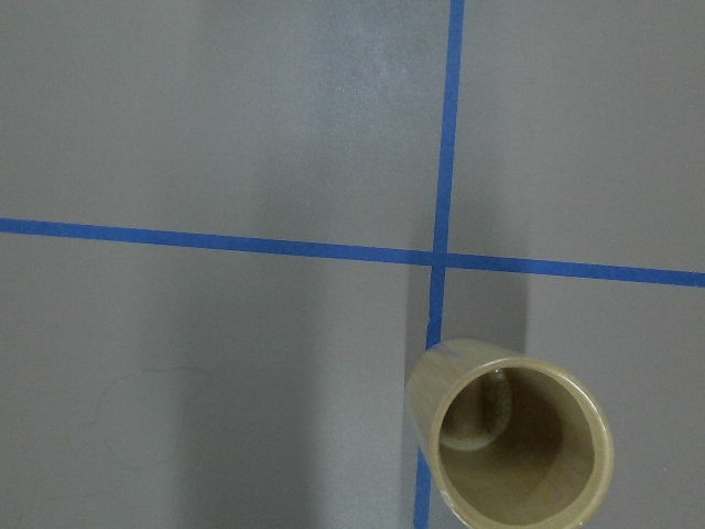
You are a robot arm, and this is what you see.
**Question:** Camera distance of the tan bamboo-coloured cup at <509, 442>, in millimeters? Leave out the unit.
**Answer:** 331

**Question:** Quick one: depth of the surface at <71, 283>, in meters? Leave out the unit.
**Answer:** 0.363

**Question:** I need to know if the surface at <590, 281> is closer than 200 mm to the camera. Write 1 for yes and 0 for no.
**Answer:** 0

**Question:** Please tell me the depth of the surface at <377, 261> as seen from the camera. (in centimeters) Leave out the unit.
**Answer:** 36.2

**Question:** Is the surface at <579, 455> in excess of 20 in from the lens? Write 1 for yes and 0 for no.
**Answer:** 0

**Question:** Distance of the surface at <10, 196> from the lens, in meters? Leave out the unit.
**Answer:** 0.367

